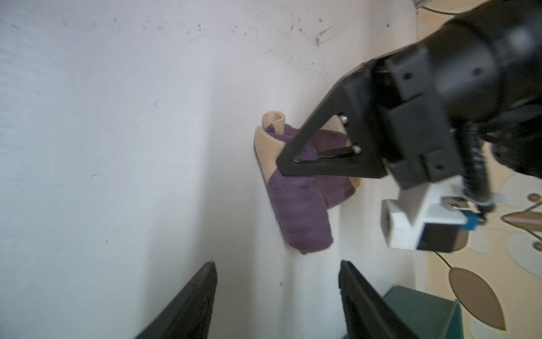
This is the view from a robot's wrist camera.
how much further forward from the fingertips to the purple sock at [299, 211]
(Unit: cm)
Approximately 6.7 centimetres.
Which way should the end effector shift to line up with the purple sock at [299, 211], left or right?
Right.
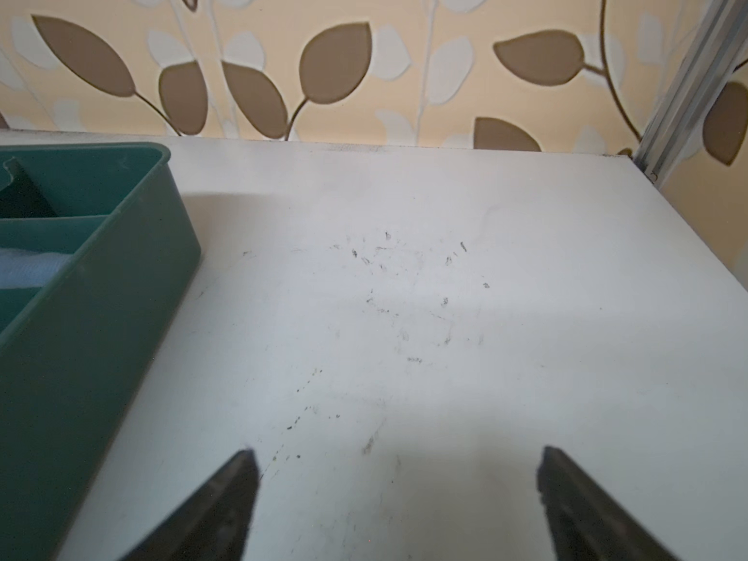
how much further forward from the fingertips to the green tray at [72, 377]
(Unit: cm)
Approximately 5.8 centimetres.
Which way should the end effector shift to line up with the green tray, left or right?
Left.
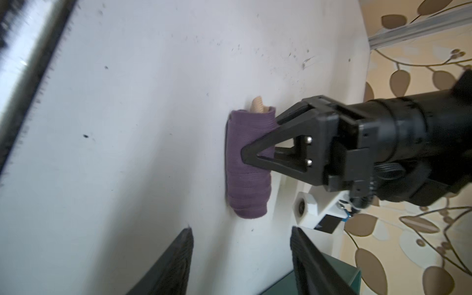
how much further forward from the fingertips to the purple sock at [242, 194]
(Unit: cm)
Approximately 7.2 centimetres.
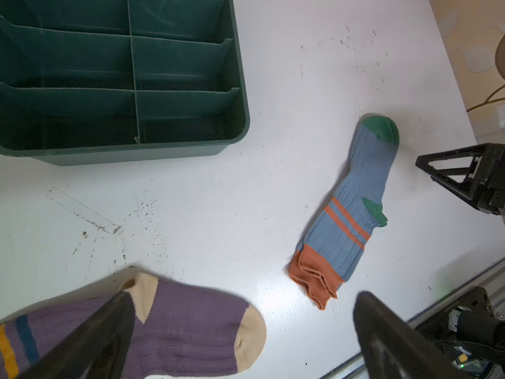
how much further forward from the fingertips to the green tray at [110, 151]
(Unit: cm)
Approximately 14.4 centimetres.
